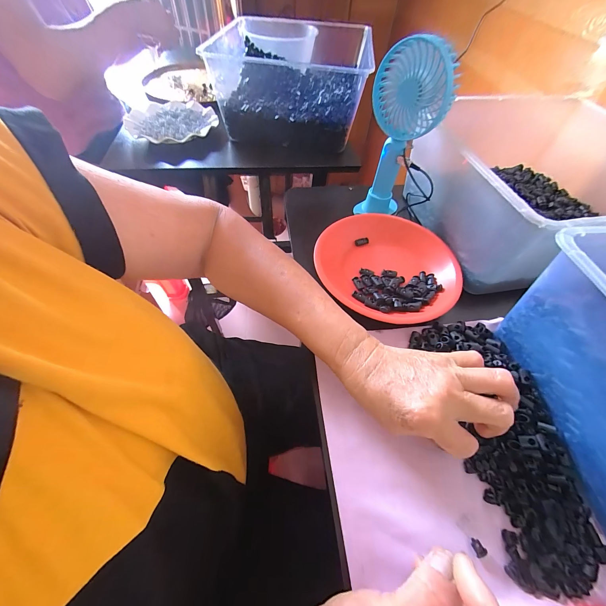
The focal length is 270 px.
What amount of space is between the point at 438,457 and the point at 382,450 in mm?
53

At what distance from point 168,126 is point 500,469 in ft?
2.46

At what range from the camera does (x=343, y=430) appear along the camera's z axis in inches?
10.45

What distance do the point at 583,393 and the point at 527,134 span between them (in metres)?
0.46

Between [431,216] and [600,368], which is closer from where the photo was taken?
[600,368]

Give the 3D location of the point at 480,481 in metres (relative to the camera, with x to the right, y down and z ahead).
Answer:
(0.163, 0.164, 0.249)

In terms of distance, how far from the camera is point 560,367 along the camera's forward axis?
248 mm

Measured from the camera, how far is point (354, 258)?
1.385ft

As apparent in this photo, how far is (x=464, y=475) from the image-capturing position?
0.25 m

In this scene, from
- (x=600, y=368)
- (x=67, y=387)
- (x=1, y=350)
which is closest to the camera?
(x=1, y=350)

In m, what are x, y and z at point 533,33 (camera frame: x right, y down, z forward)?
(0.475, -0.557, 0.560)

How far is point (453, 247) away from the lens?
1.283 ft

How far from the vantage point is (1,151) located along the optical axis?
153mm

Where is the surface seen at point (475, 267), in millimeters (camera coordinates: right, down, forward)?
(227, -47, 358)

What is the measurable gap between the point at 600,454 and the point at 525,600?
126 mm

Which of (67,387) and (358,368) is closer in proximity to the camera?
(67,387)

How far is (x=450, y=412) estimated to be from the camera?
21.5cm

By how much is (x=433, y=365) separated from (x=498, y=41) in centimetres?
86.9

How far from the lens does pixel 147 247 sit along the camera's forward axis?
9.50 inches

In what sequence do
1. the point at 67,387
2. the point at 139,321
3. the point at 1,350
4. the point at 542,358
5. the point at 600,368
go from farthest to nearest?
the point at 542,358 → the point at 600,368 → the point at 139,321 → the point at 67,387 → the point at 1,350

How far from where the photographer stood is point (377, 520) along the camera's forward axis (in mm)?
229

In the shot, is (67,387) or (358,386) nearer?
(67,387)

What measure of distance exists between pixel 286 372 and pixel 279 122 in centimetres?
48.2
